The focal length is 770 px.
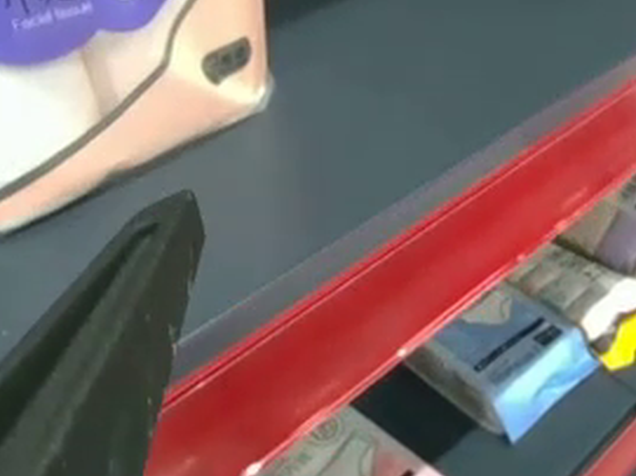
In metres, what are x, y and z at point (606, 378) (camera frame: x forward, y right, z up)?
(0.715, 0.279, -0.137)

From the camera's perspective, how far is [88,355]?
0.321 feet

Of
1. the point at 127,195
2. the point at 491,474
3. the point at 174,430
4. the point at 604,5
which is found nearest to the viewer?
the point at 174,430

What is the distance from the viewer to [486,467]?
2.167ft

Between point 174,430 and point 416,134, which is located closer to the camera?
point 174,430

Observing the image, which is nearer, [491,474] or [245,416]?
[245,416]

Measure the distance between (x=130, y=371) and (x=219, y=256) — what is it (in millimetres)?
167

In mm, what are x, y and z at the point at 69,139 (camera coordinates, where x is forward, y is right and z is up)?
(284, -84, 34)

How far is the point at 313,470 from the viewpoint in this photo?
64.6 cm

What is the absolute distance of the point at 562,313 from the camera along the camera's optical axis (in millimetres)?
730

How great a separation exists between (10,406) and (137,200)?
0.215 metres

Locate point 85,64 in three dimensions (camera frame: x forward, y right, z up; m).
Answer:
(0.270, -0.075, 0.057)

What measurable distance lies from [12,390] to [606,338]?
710 mm

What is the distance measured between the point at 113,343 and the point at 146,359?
12 millimetres

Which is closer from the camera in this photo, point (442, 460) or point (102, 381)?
point (102, 381)

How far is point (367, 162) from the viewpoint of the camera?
0.302 meters

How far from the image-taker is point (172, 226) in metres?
0.125

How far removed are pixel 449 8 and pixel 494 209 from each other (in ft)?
0.471

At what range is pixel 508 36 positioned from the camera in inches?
14.40

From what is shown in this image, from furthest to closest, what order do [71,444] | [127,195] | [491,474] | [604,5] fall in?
[491,474]
[604,5]
[127,195]
[71,444]

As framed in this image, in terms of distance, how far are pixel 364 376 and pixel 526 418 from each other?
0.450 meters

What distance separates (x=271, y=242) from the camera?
27.4cm

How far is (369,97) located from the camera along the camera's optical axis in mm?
337
